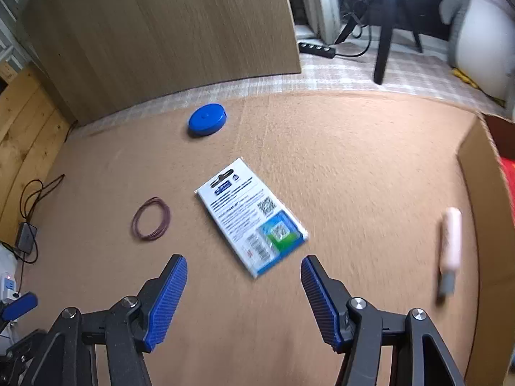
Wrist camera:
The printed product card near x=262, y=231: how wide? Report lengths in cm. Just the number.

5.7

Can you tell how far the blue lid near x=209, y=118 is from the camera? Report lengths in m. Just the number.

0.264

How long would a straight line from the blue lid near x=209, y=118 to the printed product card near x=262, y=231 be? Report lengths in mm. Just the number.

163

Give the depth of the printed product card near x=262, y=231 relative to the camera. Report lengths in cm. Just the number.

18.7

